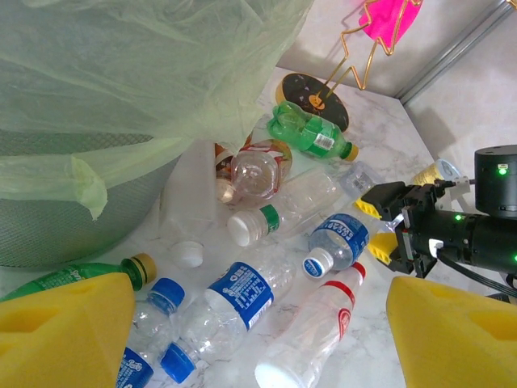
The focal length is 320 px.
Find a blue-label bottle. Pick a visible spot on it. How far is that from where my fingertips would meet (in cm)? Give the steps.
Where the fingertips would meet: at (260, 291), depth ≈ 9.5 cm
Blue-label bottle: at (238, 299), depth ≈ 29.0 cm
Ahead = object depth − fingertip depth = 29.0 − 9.5 = 19.5 cm
Right of the fingertips ≈ -1.8 cm
Down from the fingertips ≈ 6.8 cm
Distance = √(ahead² + right² + down²) = √(19.5² + (-1.8)² + 6.8²) = 20.7 cm
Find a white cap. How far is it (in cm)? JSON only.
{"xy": [242, 229], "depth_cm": 35.3}
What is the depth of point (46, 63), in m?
0.072
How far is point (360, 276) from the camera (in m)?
0.409
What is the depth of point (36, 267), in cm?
26.5
